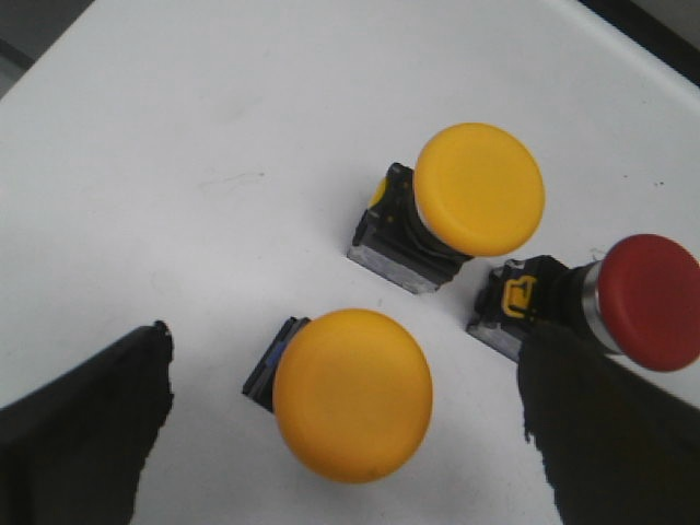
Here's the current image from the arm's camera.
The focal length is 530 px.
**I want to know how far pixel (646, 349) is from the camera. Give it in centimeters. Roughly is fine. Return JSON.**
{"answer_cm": 15}

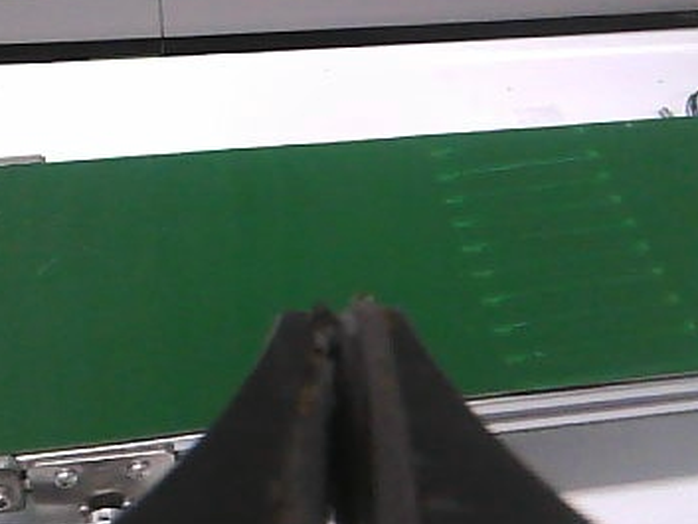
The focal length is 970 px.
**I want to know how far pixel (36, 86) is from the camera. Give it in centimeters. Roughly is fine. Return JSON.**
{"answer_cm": 58}

